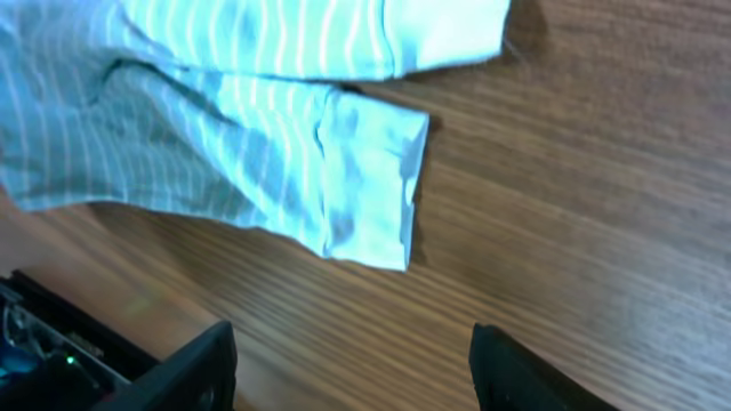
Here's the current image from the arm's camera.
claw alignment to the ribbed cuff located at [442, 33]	2.3 cm right, 7.2 cm up
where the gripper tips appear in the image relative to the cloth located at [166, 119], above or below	below
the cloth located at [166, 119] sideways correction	9.0 cm left
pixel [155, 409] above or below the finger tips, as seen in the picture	below
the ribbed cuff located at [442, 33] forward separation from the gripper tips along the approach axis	4.4 cm
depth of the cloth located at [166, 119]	16.8 cm
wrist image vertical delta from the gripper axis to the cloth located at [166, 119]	3.7 cm up
